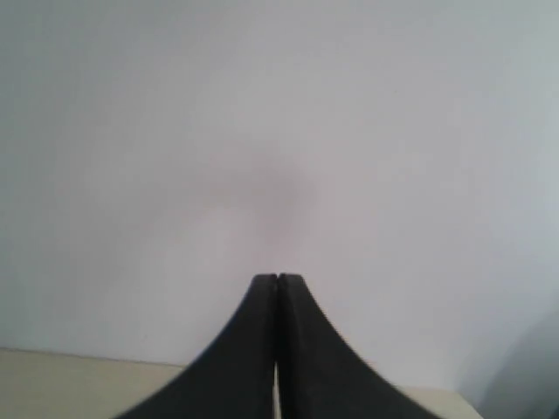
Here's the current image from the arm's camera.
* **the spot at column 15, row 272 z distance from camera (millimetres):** 550
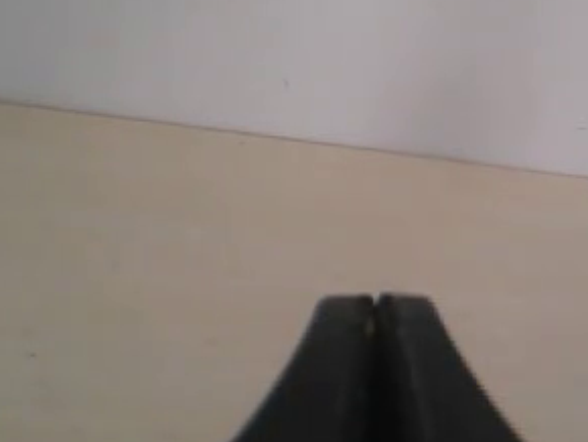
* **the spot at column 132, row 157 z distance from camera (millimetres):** 655
